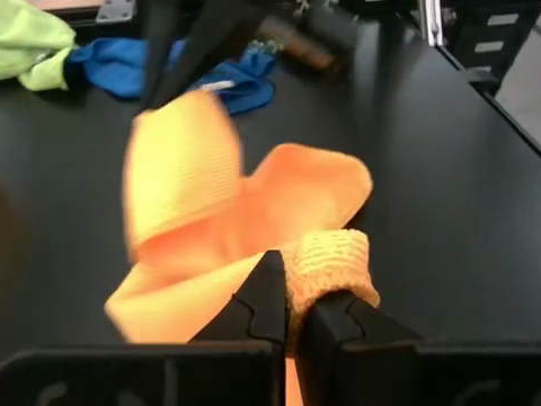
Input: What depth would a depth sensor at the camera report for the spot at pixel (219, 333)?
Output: 2.4 in
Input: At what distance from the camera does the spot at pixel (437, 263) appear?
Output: 10.5 in
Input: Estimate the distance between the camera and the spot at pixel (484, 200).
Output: 12.1 in
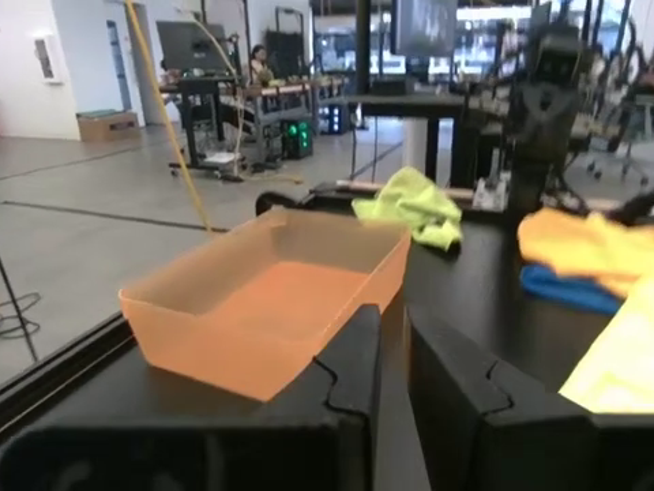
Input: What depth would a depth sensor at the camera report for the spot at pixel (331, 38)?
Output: 198.4 in
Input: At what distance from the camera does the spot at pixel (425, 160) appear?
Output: 83.7 in
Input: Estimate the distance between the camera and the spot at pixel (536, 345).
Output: 15.3 in
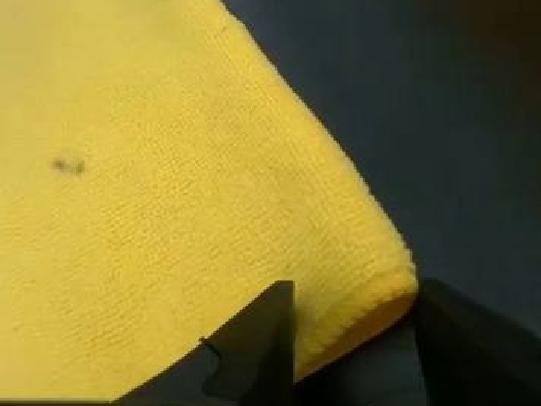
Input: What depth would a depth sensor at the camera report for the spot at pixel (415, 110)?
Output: 5.3 in
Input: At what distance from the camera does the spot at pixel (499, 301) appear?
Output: 4.1 in
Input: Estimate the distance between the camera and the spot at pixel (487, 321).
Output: 3.1 in
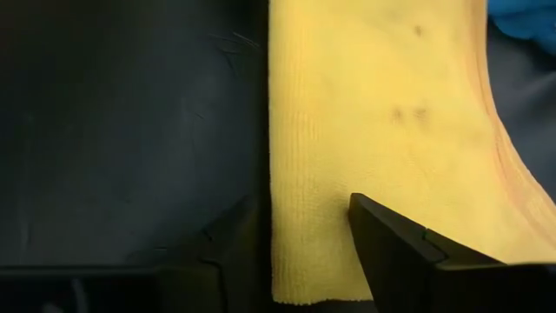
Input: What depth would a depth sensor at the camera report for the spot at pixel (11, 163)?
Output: 3.4 in
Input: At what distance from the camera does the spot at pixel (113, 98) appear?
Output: 4.2 in
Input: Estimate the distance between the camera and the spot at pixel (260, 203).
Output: 4.4 in
